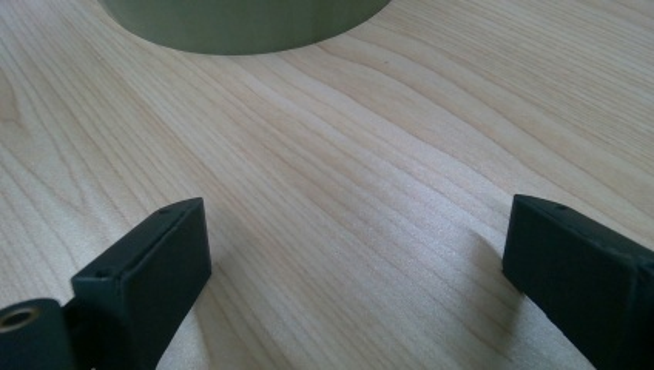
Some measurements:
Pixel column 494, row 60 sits 14.0 cm from the camera.
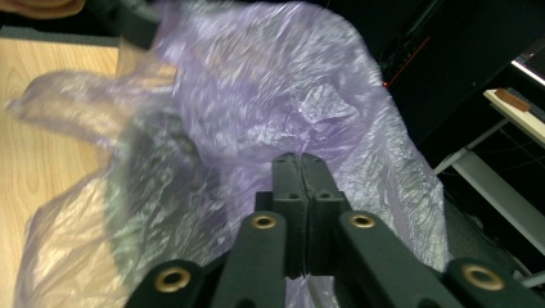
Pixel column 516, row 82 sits 145.1 cm from the camera.
